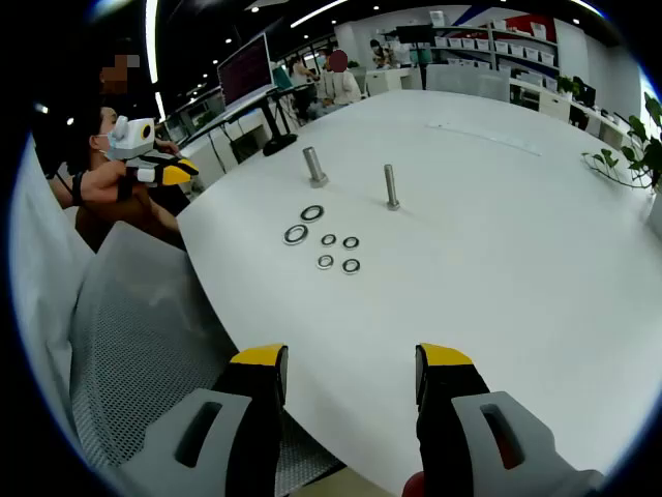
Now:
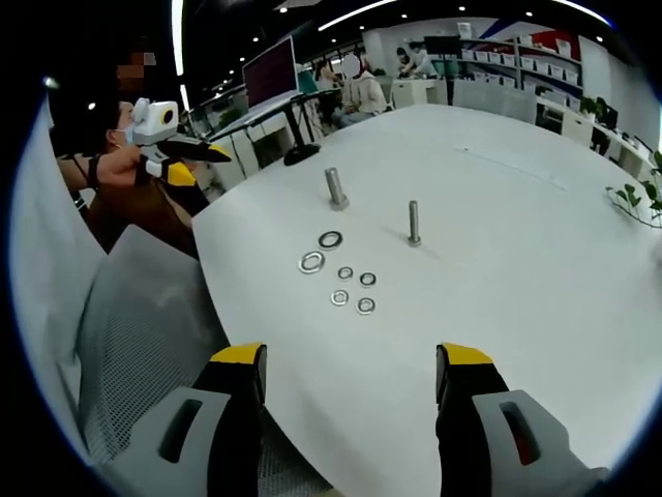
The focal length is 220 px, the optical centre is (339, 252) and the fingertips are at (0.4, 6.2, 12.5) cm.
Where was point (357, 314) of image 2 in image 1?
[343, 275]
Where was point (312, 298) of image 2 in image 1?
[298, 266]
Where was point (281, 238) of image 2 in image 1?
[265, 219]
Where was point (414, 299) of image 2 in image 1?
[397, 259]
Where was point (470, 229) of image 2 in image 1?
[447, 193]
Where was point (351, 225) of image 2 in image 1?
[331, 198]
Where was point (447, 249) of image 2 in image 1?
[426, 211]
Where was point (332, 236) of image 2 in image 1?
[314, 210]
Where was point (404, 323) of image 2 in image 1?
[389, 282]
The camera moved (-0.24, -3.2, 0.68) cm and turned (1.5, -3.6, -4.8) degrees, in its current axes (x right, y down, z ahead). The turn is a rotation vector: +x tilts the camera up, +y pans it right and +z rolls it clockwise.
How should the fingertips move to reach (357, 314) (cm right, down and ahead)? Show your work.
In image 1: (343, 275)
Lens distortion: small
Without the rotation = (343, 275) rotated by (-1.5, 3.6, 4.8) degrees = (355, 282)
Disparity in y = 282 − 314 = -32 px
Pixels from centre = 282 − 252 = 30 px
Depth = (focal length × move down − pixels from centre × move ahead) / disparity = (220 × (-3.2) − 30 × 0.68) / (-32) = (-704 − 20.4) / (-32) = -724.4 / (-32) = 22.6 cm
Right of the camera ≈ 2.0 cm
Down from the camera ≈ 6.6 cm
From the fingertips = (right, down, depth) − fingertips = (2.0, 6.6, 22.6) − (0.4, 6.2, 12.5) = (1.6, 0.4, 10.1) cm
If I closed now, would that point be between the fingertips? no
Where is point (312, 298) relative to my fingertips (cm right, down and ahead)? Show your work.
In image 1: (298, 266)
Lens distortion: small
Without the rotation = (298, 266) rotated by (-1.5, 3.6, 4.8) degrees = (311, 269)
Disparity in y = 269 − 298 = -29 px
Pixels from centre = 269 − 252 = 17 px
Depth = (focal length × move down − pixels from centre × move ahead) / disparity = (220 × (-3.2) − 17 × 0.68) / (-29) = (-704 − 11.56) / (-29) = -715.56 / (-29) = 24.7 cm
Right of the camera = (x − centre x) × depth / focal length = (312 − 339) × 24.7 / 220 = -3.0 cm
Down from the camera = (y − centre y) × depth / focal length = (298 − 252) × 24.7 / 220 = 5.2 cm
From the fingertips = (right, down, depth) − fingertips = (-3.0, 5.2, 24.7) − (0.4, 6.2, 12.5) = (-3.4, -1.0, 12.2) cm
If I closed now, would that point be between the fingertips? no
